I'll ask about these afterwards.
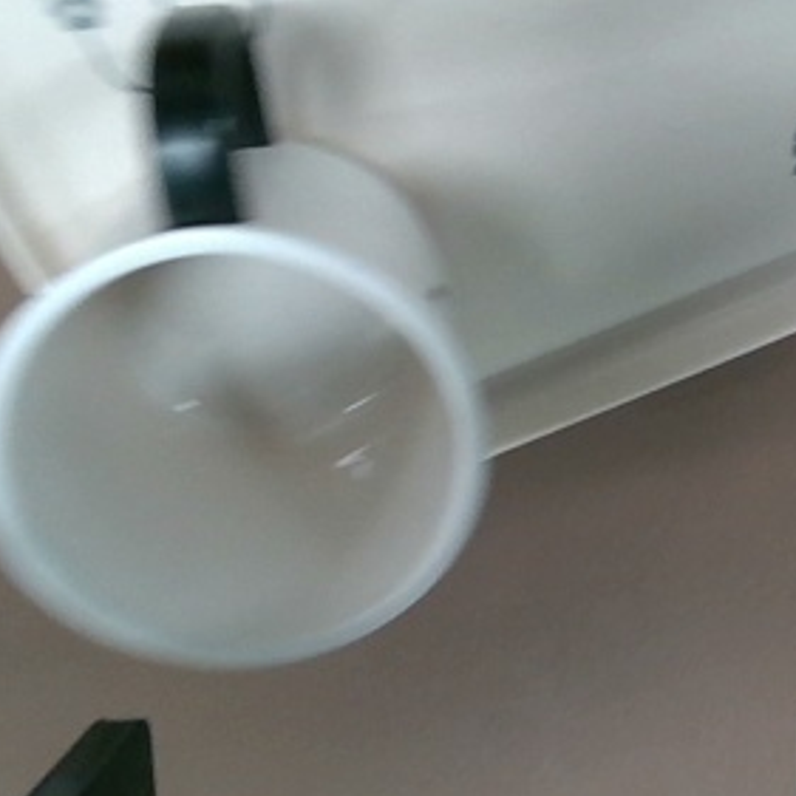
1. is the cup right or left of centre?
Left
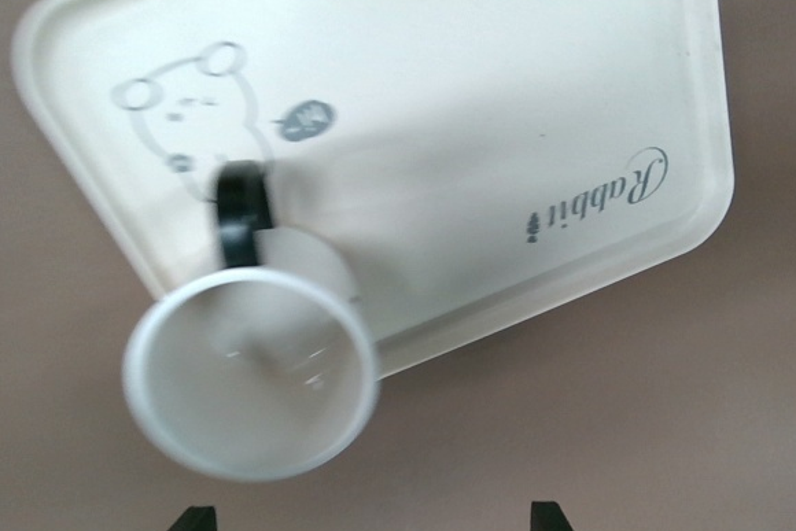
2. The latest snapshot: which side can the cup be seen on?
Left
